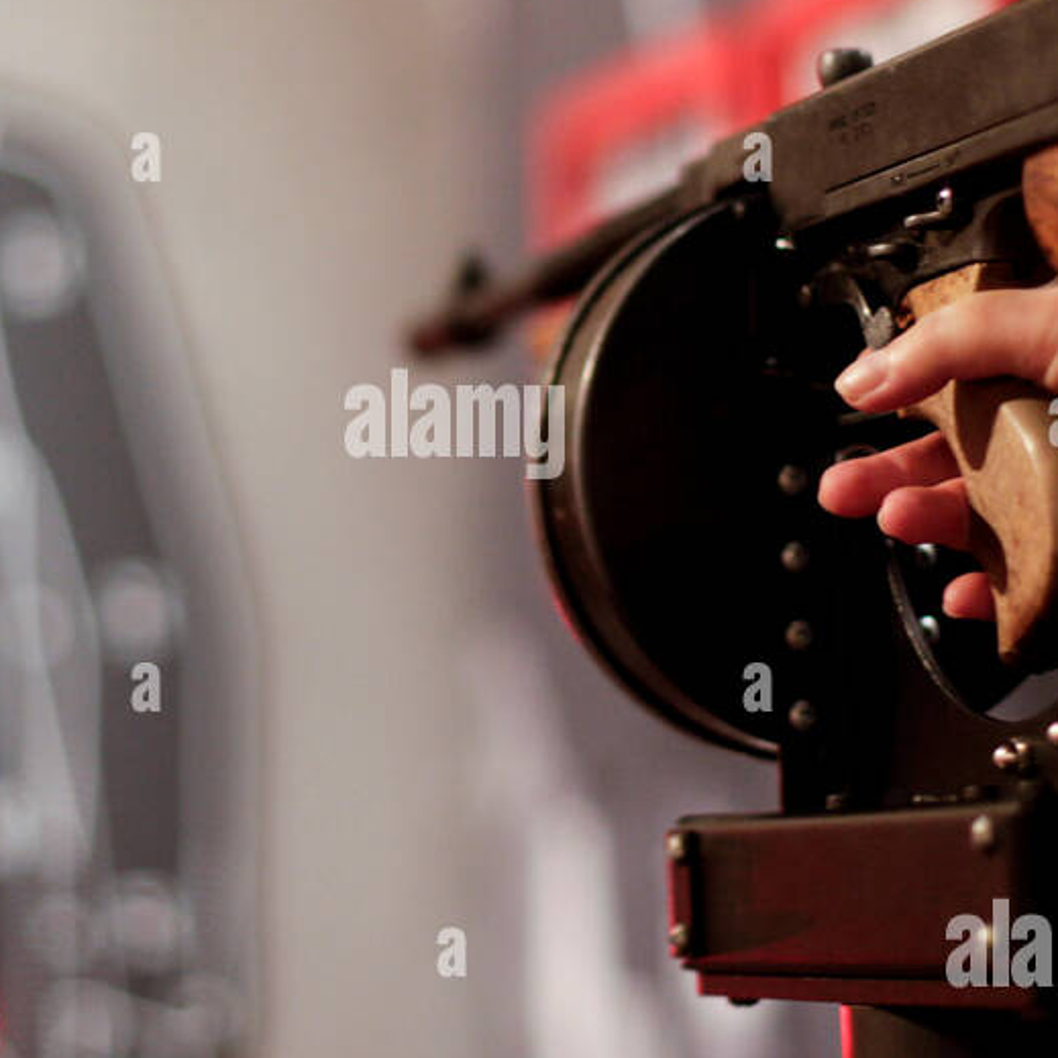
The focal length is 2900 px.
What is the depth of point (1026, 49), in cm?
73.2
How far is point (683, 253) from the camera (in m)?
0.829
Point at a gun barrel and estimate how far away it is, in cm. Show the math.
Position in the image: (535, 280)
Edge pixels: (408, 347), (685, 196)
Apparent size = √((685 − 408)² + (347 − 196)²) = 315 px
Physical size ≈ 12.3 cm
Distance = focal length × physical size / apparent size = 2900 × 12.3 / 315 = 113.2 cm
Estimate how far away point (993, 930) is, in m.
0.709
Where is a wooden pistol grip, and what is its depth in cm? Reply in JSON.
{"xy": [1028, 492], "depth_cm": 73.6}
